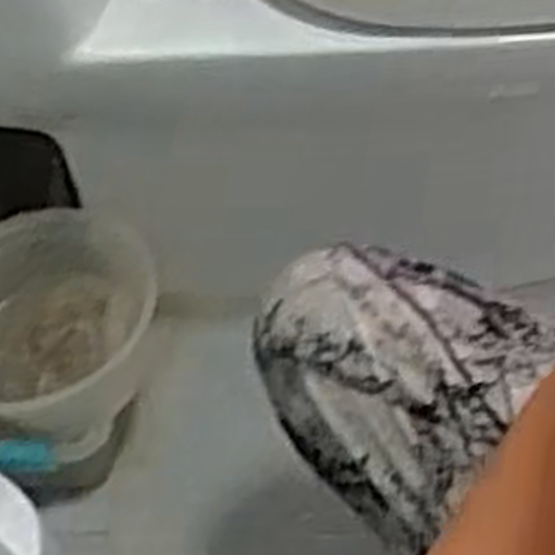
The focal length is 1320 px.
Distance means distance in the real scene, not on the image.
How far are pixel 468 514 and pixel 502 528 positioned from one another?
17 mm

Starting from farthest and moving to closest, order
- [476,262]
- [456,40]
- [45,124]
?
[476,262] > [45,124] > [456,40]

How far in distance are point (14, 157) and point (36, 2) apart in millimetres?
147

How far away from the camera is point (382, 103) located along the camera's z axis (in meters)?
0.93

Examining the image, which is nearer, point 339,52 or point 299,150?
point 339,52

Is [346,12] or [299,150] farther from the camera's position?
[299,150]

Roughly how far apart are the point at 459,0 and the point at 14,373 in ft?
1.51

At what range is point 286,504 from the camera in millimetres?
1064

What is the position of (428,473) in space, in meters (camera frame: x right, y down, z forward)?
(0.078, 0.100, 0.685)

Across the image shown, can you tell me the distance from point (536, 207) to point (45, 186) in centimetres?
40.8

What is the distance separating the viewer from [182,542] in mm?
1052

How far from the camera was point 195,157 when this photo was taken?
99.6cm

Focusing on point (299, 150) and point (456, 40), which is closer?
point (456, 40)

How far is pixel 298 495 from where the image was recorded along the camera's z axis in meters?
1.07

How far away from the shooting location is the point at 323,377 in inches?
28.35

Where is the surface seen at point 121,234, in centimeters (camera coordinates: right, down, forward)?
(-12.5, -3.5, 107.7)

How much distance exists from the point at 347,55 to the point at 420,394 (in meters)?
0.27

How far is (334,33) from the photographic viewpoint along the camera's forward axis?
83.8cm

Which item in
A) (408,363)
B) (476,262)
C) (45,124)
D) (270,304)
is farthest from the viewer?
(476,262)

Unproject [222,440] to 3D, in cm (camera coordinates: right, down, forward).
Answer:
(-4.4, 13.2, 110.4)

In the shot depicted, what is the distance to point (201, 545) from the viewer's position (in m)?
1.05

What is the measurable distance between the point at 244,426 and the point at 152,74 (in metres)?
0.35

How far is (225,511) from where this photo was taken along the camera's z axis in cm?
106.8
